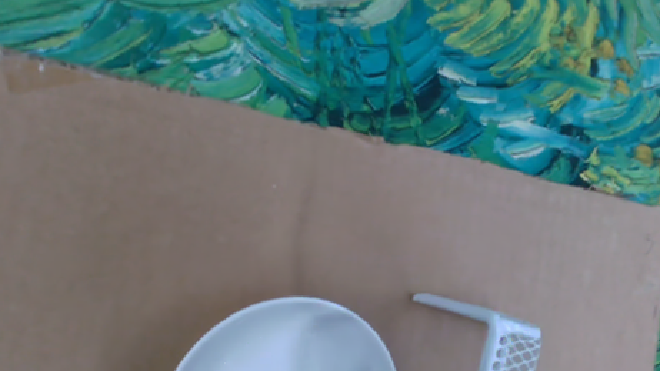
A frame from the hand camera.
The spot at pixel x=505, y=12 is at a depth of 0.33 m.
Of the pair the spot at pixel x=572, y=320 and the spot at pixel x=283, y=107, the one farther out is the spot at pixel x=572, y=320.
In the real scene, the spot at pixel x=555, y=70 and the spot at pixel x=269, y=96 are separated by 0.16 m, point to point.
